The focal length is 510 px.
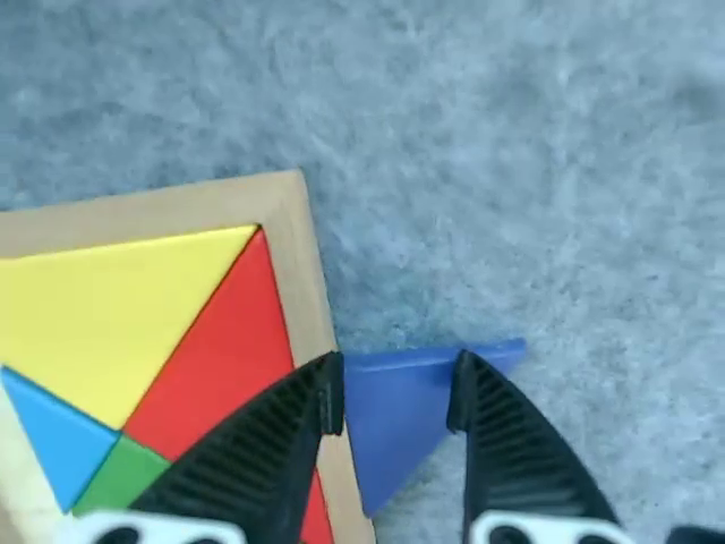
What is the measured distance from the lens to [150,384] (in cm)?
12.8

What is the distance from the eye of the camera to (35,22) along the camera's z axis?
112mm

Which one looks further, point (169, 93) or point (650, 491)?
point (650, 491)

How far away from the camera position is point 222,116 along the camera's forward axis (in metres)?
0.116

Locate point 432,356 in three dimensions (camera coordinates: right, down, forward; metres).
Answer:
(0.014, 0.021, 0.128)

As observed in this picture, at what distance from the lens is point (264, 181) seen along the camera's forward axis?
0.114m

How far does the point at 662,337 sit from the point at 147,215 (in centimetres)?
12.6

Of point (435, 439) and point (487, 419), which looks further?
point (435, 439)

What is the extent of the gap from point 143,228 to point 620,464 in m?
0.137

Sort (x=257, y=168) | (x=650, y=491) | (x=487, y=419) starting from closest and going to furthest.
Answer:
1. (x=487, y=419)
2. (x=257, y=168)
3. (x=650, y=491)

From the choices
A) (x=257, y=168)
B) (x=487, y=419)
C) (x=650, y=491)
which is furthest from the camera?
(x=650, y=491)

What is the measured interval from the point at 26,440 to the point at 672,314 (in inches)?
6.97

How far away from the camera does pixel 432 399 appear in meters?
0.128

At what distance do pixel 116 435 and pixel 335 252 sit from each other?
0.249 feet

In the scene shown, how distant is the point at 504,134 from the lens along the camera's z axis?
114 mm

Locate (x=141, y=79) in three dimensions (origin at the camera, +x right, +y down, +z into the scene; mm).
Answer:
(-52, -43, 115)

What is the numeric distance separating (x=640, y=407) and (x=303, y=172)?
105mm

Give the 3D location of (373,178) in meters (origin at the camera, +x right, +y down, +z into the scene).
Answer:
(-0.001, -0.022, 0.119)

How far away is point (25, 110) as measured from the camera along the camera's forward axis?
118 millimetres

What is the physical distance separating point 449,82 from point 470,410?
0.228 feet

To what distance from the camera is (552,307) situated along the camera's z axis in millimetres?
127

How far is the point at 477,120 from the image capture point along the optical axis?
113 millimetres

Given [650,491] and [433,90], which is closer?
[433,90]
